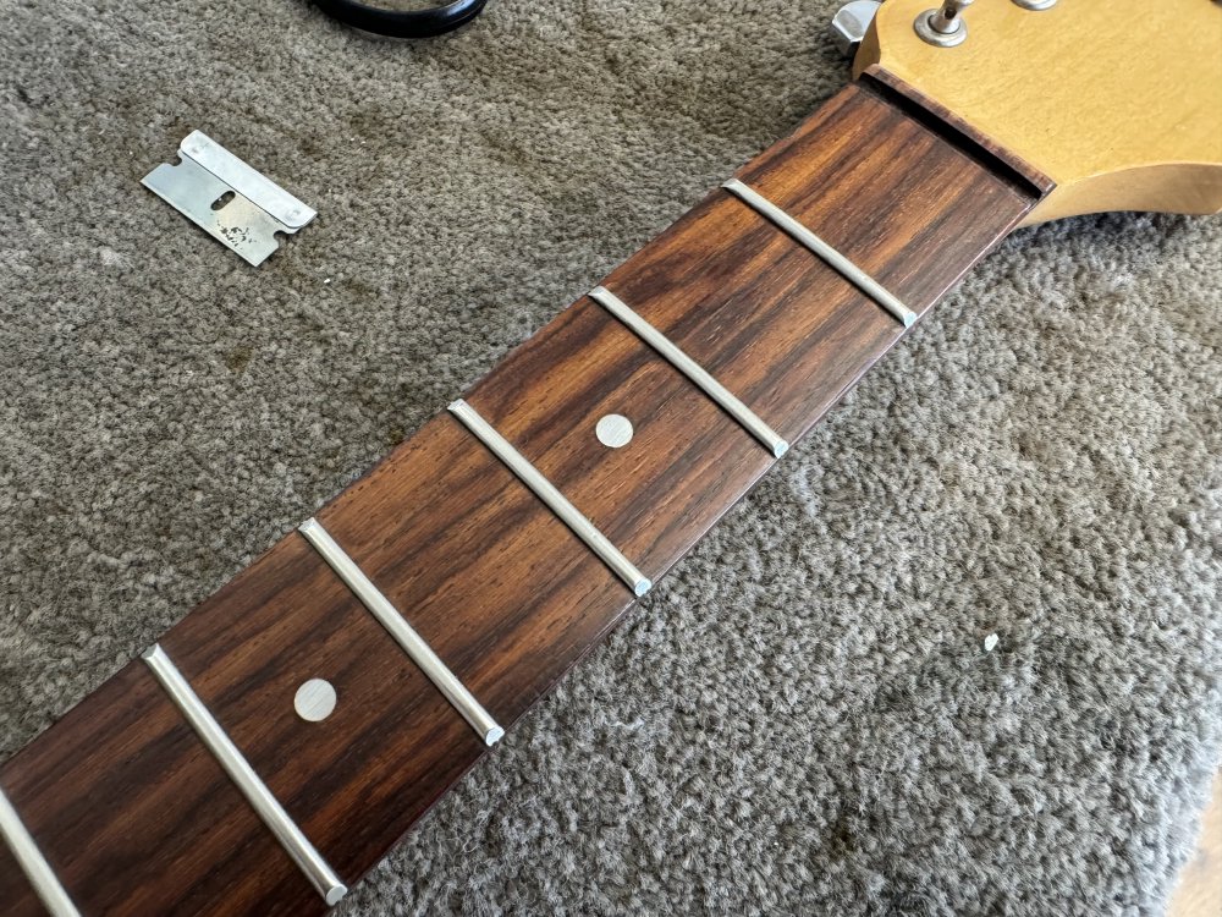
> Along whichever side is longest, how long is the fret wire at (243, 777)?
roughly 1.9 inches
> Checking: how far is the single-edge razor blade from my camera right now?
roughly 11.0 inches
> Give your best guess for how wide the single-edge razor blade is.
roughly 0.7 inches
